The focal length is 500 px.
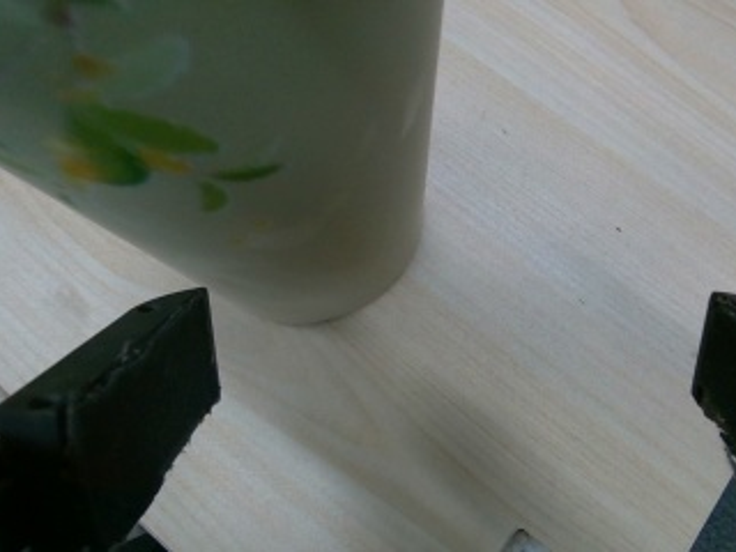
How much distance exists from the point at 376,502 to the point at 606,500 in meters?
0.07

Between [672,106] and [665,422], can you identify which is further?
[672,106]

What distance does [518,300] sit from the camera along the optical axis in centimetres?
16.0

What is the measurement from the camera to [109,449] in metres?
0.07

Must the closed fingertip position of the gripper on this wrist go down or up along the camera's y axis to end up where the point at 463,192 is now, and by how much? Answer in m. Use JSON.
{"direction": "up", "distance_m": 0.035}

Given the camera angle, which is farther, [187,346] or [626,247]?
[626,247]

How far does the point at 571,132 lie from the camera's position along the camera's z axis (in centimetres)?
17.4

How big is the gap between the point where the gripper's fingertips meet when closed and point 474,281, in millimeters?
54

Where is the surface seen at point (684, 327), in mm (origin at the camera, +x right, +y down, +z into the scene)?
(103, 17, 154)

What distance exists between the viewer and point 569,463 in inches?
5.74

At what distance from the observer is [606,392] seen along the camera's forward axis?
15.0cm

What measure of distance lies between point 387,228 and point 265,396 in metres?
0.07

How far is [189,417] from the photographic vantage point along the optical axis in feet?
0.28

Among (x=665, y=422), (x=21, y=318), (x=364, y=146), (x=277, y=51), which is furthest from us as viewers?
(x=21, y=318)

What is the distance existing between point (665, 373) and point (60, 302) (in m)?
0.20

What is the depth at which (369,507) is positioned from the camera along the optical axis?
5.79 inches

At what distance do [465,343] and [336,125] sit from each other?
0.346 ft

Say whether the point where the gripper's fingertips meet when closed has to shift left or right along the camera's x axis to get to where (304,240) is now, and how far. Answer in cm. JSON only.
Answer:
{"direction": "left", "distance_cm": 3.0}

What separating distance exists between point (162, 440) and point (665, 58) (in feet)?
0.68

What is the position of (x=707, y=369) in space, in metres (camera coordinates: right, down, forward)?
(0.059, 0.016, 0.082)

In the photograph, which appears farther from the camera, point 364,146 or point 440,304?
point 440,304

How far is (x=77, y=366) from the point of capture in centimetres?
6.7

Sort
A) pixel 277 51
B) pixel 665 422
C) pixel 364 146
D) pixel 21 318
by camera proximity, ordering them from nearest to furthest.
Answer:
pixel 277 51, pixel 364 146, pixel 665 422, pixel 21 318

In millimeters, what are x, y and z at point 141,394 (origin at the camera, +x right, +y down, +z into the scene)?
(-31, 16, 71)

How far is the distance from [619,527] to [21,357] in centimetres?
19.1

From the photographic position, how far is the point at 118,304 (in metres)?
0.17

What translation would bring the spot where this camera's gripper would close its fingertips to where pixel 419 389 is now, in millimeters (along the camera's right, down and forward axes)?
(-2, 29, 44)
